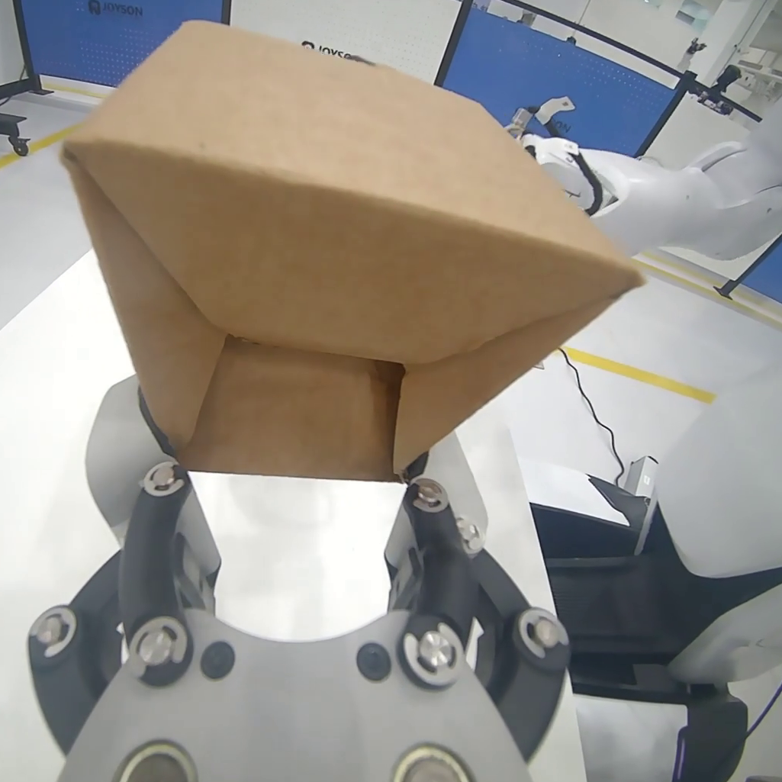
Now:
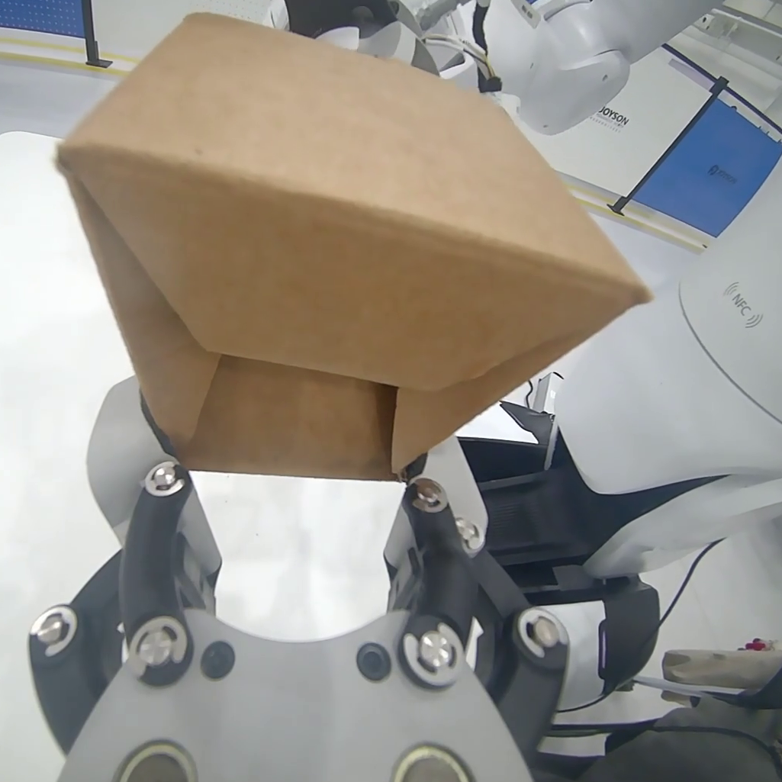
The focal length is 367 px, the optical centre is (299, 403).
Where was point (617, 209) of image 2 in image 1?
[725, 292]
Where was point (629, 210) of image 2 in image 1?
[737, 294]
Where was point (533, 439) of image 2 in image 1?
[624, 521]
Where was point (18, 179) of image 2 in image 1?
hidden
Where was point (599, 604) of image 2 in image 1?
[681, 709]
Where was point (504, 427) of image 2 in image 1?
[590, 501]
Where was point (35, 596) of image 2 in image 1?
hidden
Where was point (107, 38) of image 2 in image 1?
hidden
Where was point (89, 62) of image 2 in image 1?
hidden
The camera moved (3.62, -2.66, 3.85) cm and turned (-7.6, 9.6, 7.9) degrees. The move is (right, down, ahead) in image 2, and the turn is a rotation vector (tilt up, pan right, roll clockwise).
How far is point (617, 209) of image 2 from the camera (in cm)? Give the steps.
Match in image 1: (725, 292)
Lens distortion: too large to triangulate
Depth ≈ 311.8 cm
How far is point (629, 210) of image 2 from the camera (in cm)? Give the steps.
Match in image 1: (737, 294)
Lens distortion: too large to triangulate
Depth ≈ 313.4 cm
